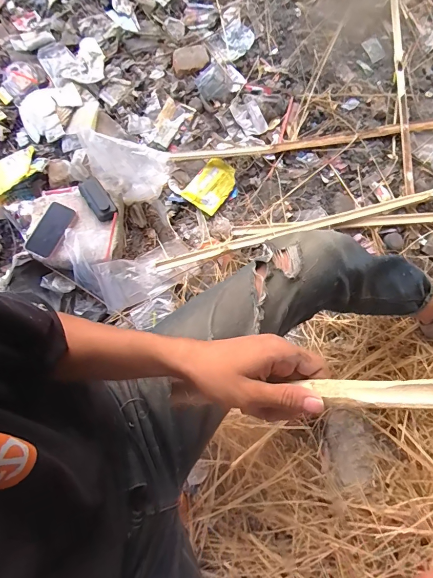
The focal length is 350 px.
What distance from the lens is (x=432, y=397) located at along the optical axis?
0.262 m

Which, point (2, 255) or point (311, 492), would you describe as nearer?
point (311, 492)

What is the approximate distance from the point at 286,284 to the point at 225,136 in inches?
24.02

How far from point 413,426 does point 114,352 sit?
74.6 cm

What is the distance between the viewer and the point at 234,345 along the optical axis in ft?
1.066

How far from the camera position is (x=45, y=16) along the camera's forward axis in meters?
0.964

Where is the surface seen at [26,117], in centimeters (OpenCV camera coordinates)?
(-49.9, -45.1, 91.5)

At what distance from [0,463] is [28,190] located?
2.604 feet

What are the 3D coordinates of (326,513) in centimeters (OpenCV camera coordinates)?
(23.7, 48.5, 75.3)

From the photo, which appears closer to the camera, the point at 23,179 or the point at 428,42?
the point at 23,179

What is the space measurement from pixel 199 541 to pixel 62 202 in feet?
2.619

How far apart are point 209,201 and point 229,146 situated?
0.577 ft

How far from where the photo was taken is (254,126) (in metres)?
0.938

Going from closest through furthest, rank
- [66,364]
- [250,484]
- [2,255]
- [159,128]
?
1. [66,364]
2. [250,484]
3. [2,255]
4. [159,128]

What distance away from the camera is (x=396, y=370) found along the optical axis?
79.6 cm

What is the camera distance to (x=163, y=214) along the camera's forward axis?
0.861 metres

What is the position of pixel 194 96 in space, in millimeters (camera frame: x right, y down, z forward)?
(-59, -528, 949)

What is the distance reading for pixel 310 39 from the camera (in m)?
0.974

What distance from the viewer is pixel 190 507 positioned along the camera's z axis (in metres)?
0.742

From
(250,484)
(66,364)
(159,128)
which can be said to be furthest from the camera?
(159,128)

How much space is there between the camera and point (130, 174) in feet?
2.894

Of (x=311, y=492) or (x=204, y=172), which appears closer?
(x=311, y=492)

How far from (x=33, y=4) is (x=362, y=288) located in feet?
3.824
